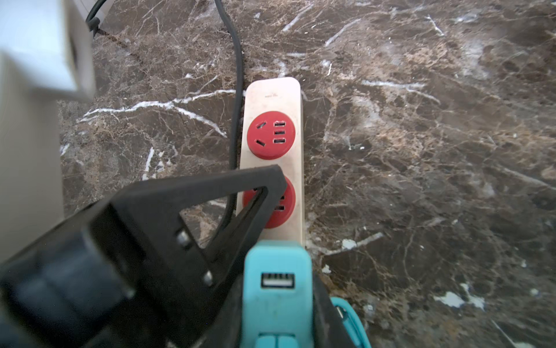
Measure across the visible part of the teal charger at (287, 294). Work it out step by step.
Actual size ≈ 2.5 cm
Edge pixels: (243, 294), (312, 294)
Size in pixels = 312 − 243 = 69 px
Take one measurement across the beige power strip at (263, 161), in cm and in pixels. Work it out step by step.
Actual size ≈ 4.7 cm
Edge pixels: (239, 162), (303, 161)
Size in pixels = √((303 − 239)² + (162 − 161)²) = 64 px
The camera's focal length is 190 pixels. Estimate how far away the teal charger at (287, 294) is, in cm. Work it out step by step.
Depth = focal length × actual size ÷ size in pixels = 190 × 2.5 ÷ 69 = 6.9 cm
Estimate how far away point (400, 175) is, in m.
0.143
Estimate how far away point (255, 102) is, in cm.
15.8
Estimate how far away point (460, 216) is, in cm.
12.7
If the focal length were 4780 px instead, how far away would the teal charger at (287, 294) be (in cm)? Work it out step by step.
Depth = focal length × actual size ÷ size in pixels = 4780 × 2.5 ÷ 69 = 173.2 cm
